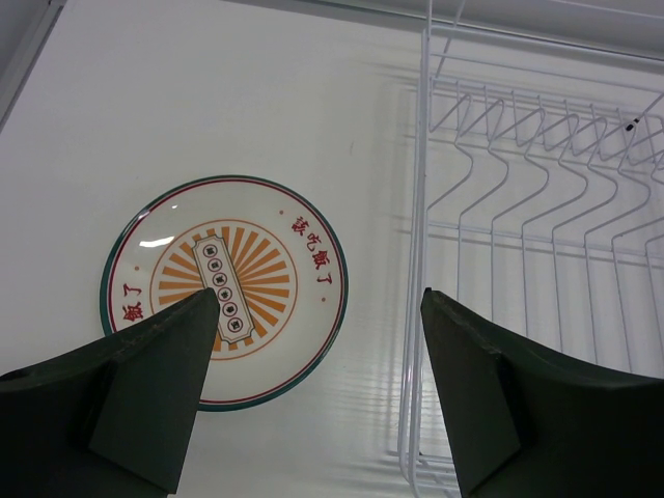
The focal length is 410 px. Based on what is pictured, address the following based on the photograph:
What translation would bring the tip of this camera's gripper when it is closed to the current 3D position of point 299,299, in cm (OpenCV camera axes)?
(-2.5, 2.5, 20.3)

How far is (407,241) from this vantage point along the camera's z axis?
38.9 cm

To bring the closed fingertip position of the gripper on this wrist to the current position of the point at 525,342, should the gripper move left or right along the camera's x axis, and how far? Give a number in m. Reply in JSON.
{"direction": "right", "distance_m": 0.051}

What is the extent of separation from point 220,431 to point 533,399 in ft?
0.970

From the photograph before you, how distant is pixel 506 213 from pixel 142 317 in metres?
0.354

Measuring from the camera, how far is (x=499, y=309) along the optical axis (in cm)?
37.2

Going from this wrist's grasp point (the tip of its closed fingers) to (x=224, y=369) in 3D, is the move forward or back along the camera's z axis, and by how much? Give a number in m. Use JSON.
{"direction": "forward", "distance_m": 0.178}

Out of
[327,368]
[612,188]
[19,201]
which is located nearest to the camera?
[327,368]

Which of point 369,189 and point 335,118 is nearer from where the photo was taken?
point 369,189

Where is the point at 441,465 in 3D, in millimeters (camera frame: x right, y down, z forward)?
(83, 170, 318)

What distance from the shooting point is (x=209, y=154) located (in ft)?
1.322

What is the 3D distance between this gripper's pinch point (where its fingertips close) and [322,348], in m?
0.192

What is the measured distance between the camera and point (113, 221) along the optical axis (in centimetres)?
36.7

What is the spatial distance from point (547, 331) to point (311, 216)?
0.239 m

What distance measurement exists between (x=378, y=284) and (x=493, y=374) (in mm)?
282

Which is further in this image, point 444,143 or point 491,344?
point 444,143

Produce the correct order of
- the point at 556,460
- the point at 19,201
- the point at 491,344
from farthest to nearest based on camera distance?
the point at 19,201
the point at 491,344
the point at 556,460

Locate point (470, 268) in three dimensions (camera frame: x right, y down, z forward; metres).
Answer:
(0.128, 0.018, 0.384)

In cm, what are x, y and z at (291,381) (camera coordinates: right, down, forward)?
(-3.5, 10.4, 32.0)

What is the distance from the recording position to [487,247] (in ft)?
1.294

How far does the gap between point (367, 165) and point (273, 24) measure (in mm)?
218

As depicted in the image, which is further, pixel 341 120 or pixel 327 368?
pixel 341 120

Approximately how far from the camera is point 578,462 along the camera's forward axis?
0.061 m

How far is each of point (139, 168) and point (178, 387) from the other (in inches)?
13.08

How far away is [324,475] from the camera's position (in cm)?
30.8

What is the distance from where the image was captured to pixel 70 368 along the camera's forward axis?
7.8cm

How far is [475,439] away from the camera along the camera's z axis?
0.099m
